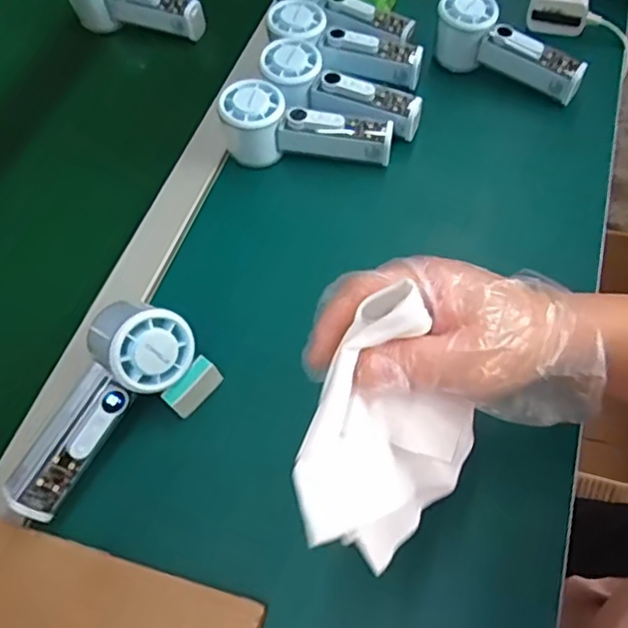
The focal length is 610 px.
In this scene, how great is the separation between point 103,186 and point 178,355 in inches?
13.03

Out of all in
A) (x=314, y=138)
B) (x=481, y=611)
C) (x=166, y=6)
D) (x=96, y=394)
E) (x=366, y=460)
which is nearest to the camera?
(x=366, y=460)

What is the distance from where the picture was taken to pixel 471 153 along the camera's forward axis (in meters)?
0.661

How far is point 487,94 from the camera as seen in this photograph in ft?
1.936

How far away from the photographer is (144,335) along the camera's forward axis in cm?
42.1

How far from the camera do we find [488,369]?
0.277 m

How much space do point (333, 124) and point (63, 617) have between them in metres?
0.403

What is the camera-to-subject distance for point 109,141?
706 millimetres

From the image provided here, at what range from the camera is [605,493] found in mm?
673

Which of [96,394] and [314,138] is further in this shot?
[314,138]

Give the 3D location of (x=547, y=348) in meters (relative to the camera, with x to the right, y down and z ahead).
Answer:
(0.113, 0.017, 0.283)

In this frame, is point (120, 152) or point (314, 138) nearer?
point (314, 138)

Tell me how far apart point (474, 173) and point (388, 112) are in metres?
0.198

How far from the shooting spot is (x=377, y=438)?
0.915 ft

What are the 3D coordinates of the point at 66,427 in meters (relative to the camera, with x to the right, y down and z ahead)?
(-0.161, 0.074, 0.424)

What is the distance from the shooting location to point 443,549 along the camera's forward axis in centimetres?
39.3

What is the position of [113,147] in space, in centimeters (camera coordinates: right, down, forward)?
(-22.5, -19.0, 70.8)

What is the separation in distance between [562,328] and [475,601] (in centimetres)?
19.7

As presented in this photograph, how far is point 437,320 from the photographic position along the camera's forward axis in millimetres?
289

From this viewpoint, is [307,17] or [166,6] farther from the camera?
[166,6]

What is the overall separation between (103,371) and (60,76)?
0.410 metres

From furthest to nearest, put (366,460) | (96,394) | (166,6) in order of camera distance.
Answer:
1. (166,6)
2. (96,394)
3. (366,460)

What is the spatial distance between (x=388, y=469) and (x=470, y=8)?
47.5 centimetres
